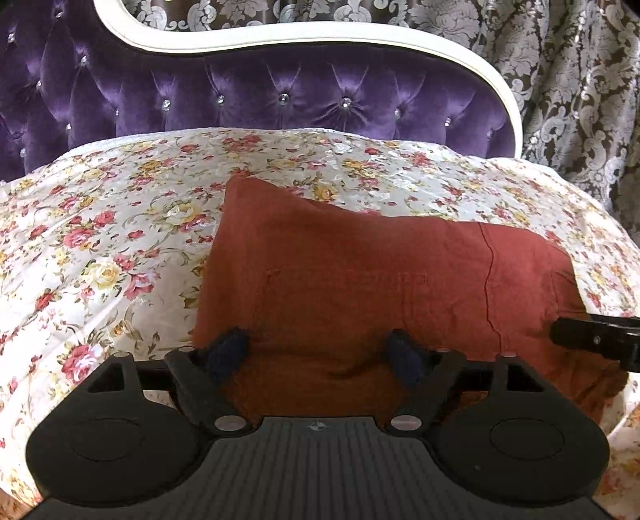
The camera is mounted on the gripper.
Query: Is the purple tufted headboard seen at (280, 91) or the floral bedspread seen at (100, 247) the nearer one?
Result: floral bedspread
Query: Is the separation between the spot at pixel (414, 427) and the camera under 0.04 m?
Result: no
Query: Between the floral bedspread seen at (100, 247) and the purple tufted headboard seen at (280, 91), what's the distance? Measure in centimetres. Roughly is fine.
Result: 35
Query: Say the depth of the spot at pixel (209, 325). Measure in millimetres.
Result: 147
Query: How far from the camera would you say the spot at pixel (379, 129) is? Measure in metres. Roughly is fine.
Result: 0.44
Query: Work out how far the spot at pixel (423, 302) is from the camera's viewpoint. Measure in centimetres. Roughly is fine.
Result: 16
